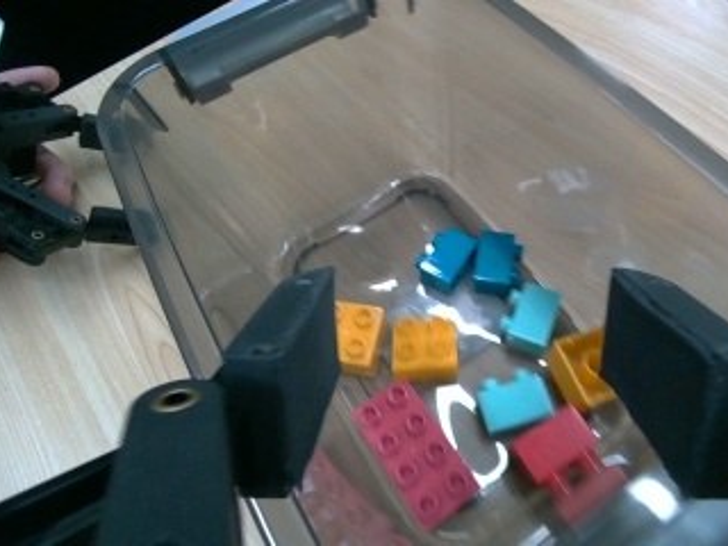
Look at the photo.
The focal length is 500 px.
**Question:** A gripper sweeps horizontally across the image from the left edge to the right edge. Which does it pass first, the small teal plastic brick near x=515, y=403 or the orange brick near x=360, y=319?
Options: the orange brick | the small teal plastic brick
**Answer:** the orange brick

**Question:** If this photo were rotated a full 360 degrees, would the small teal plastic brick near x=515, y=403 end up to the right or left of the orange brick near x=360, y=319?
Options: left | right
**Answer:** right

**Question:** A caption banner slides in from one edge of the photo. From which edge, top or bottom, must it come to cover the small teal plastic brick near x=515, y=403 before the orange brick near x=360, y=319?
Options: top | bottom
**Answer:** bottom

